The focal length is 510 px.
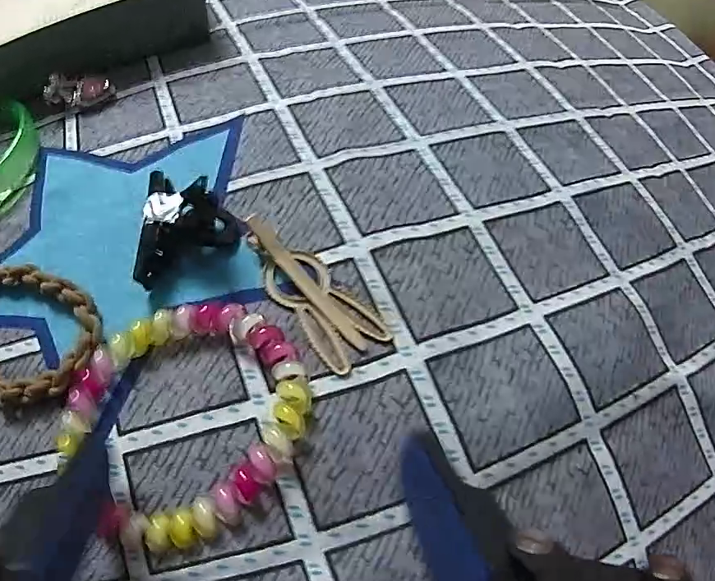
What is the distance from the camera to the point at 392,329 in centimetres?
14.4

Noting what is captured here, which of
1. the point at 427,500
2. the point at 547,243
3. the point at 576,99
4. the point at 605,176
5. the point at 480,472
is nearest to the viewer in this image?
the point at 427,500

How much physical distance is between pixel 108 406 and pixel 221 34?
7.47 inches

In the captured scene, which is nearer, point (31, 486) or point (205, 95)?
point (31, 486)

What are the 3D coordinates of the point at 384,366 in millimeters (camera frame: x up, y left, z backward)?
(-21, -8, -139)

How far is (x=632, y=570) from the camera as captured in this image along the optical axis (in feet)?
0.241

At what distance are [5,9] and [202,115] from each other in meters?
0.229

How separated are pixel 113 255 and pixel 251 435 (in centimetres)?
7.6

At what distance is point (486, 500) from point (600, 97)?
0.707 ft

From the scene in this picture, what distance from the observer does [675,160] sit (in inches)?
8.06

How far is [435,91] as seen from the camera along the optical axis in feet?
0.680

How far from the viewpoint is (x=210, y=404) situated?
128mm

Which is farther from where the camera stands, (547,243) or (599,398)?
(547,243)

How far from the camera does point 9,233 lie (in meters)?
0.152

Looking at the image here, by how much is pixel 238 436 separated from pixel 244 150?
105 millimetres

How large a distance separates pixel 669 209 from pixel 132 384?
214 millimetres

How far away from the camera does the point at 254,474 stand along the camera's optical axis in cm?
11.4

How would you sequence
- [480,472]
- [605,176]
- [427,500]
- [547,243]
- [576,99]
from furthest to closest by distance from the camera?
[576,99]
[605,176]
[547,243]
[480,472]
[427,500]

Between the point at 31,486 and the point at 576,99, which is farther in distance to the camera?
the point at 576,99

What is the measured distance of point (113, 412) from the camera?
0.404ft

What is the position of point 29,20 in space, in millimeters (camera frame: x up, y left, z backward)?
(177, 195, -236)

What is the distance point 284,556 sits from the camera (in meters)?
0.109

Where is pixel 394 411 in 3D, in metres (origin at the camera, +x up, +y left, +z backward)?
(-0.032, -0.010, -0.132)
